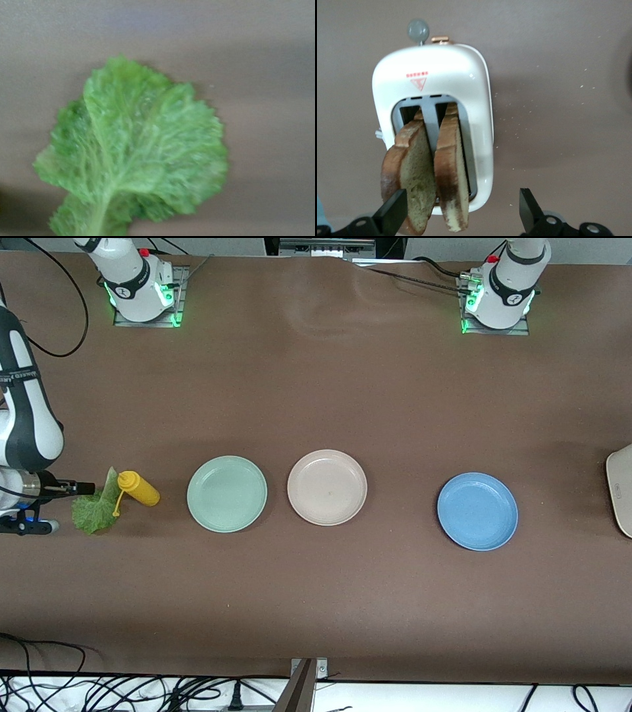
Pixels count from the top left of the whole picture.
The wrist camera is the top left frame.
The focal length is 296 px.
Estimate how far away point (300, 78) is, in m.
0.183
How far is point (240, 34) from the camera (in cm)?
17.4
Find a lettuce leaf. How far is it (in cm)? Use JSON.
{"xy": [135, 163], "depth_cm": 18.8}
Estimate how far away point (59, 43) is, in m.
0.179
